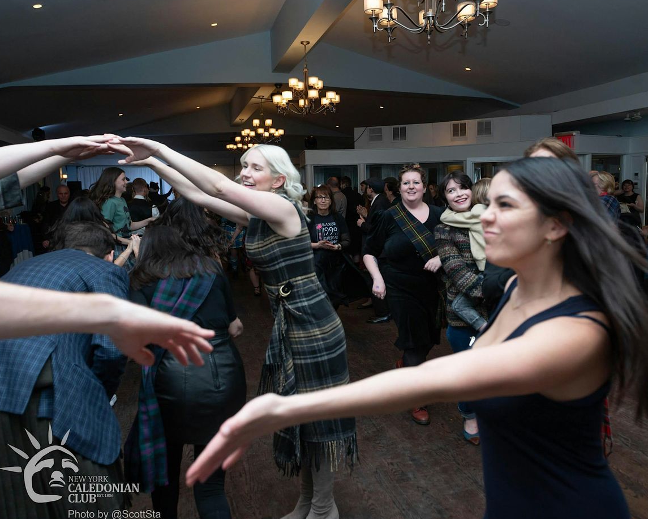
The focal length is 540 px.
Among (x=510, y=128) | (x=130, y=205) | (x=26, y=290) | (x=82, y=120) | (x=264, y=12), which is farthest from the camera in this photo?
(x=82, y=120)

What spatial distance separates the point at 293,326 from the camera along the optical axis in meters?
1.98

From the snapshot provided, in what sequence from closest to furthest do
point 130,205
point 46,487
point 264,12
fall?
point 46,487 → point 130,205 → point 264,12

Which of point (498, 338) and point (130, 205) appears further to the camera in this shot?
point (130, 205)

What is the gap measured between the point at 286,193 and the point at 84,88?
9.52m

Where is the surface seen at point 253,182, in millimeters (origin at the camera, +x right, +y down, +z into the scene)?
(-253, -277, 1953)

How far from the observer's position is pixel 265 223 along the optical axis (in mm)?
1907

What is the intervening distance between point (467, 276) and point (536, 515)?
72.7 inches

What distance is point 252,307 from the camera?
22.7ft

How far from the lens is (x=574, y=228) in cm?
103

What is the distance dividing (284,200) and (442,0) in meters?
3.73

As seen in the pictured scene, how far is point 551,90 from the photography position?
11.4 m

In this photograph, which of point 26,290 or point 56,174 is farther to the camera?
point 56,174

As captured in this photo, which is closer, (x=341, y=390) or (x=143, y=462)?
(x=341, y=390)

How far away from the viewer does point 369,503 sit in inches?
96.9

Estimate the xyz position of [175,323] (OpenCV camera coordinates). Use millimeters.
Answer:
(-231, 100, 840)

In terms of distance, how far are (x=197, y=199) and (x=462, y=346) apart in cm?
169

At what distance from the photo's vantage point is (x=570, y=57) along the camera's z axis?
30.3ft

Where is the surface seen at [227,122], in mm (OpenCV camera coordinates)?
(-3257, -4626, 18335)

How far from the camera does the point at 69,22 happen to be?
687cm

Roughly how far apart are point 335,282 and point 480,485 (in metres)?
2.73

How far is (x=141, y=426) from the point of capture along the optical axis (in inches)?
71.6

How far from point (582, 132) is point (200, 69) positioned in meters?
8.72
